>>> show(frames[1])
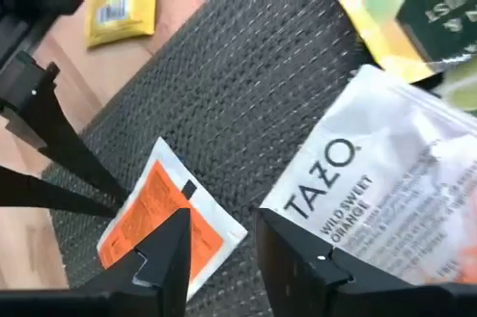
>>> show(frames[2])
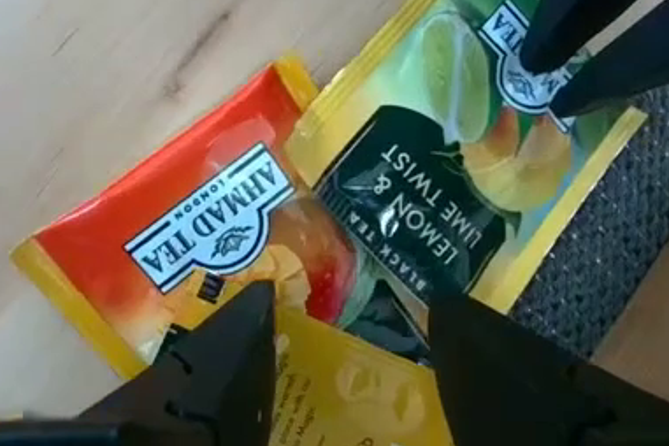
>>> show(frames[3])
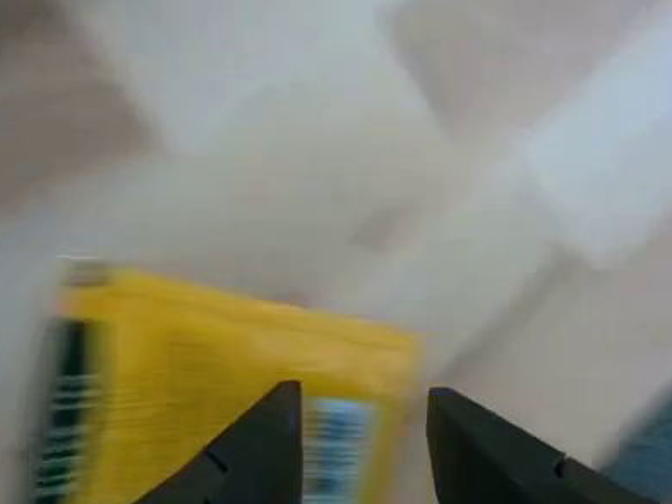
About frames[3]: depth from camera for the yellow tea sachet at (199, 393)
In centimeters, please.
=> 10.8 cm.
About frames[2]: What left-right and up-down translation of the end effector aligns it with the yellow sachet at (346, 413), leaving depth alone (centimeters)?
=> Left 0.2 cm and down 2.2 cm.
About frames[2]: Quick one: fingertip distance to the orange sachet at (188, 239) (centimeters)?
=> 3.5 cm.
